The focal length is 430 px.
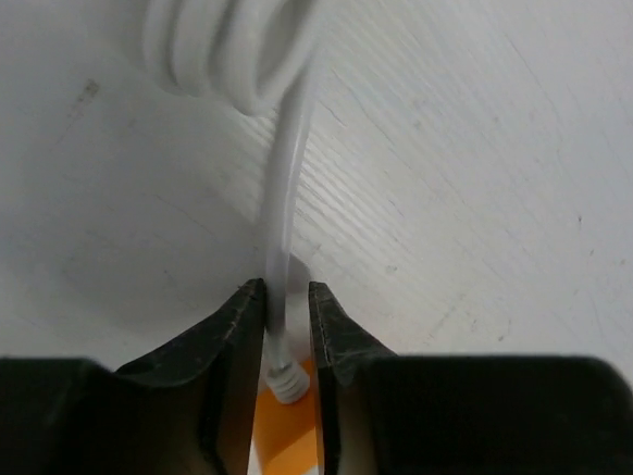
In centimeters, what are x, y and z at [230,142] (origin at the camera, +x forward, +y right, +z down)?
(13.4, -2.7, -3.0)

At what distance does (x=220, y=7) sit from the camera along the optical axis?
0.356ft

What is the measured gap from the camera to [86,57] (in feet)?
0.383

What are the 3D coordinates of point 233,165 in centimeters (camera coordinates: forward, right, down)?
(13.7, -2.7, -2.3)

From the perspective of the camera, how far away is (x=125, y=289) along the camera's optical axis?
0.453 feet

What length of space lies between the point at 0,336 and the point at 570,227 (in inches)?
8.59

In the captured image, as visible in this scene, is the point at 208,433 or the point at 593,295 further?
the point at 593,295

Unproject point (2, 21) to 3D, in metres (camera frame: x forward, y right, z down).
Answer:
(0.109, -0.083, -0.057)

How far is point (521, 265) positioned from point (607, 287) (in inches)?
2.08

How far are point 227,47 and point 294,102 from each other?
0.102ft

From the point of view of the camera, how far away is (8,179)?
0.393 ft

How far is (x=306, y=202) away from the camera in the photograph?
147 mm

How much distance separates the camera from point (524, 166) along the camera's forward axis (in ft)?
0.553

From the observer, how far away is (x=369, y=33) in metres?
0.137

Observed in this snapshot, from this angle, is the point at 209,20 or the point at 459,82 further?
the point at 459,82

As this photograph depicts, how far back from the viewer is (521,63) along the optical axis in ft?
0.510

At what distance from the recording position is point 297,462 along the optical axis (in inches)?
5.63

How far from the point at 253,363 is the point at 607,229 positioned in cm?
16.8

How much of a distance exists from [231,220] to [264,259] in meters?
0.018

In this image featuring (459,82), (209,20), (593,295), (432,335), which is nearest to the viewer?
(209,20)

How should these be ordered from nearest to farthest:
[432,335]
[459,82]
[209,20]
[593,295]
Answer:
[209,20]
[459,82]
[432,335]
[593,295]

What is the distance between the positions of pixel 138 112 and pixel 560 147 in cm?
15.6

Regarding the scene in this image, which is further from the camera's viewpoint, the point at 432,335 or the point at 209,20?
the point at 432,335
